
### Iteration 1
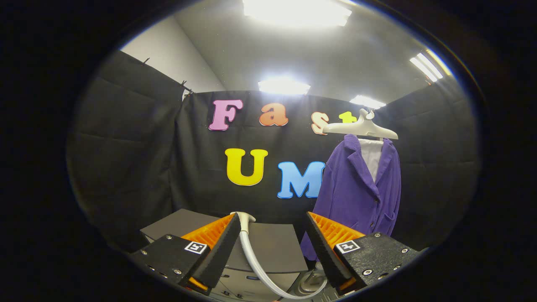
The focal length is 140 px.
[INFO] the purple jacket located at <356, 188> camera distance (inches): 16
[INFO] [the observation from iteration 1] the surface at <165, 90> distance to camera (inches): 28
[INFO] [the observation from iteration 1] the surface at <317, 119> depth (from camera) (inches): 41

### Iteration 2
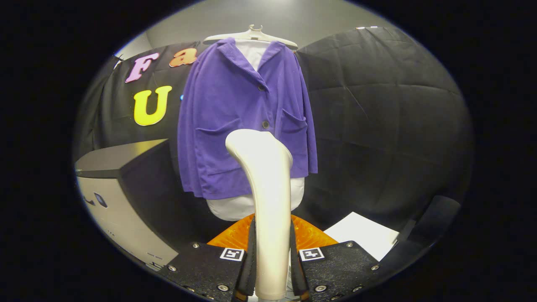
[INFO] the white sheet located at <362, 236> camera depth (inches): 15
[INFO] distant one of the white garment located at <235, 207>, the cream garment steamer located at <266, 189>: white garment
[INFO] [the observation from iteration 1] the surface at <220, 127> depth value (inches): 38

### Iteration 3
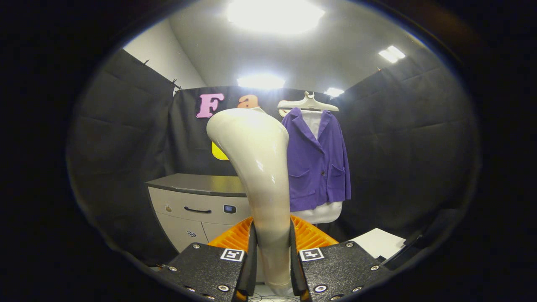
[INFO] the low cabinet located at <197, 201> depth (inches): 17
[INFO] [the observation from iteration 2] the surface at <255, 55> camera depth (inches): 13
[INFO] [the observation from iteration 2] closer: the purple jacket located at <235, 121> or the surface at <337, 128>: purple jacket located at <235, 121>
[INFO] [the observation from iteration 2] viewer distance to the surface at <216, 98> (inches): 12
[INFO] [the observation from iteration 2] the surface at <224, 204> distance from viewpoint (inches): 14
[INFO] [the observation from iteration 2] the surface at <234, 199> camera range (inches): 14
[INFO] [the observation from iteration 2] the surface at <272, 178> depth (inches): 5
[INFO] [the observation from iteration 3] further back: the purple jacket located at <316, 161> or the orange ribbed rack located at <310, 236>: purple jacket
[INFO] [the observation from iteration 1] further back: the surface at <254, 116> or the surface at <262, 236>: surface at <254, 116>
